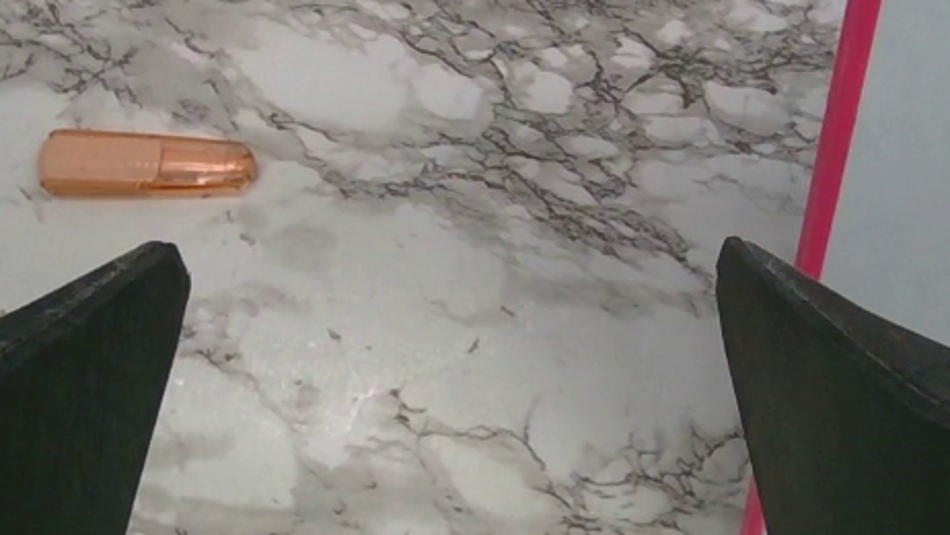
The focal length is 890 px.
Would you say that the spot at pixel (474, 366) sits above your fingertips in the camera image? No
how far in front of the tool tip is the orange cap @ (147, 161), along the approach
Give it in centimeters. Around 14.8 cm
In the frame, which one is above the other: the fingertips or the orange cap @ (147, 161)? The orange cap @ (147, 161)
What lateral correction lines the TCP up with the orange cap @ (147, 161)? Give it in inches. 5.2 in to the left
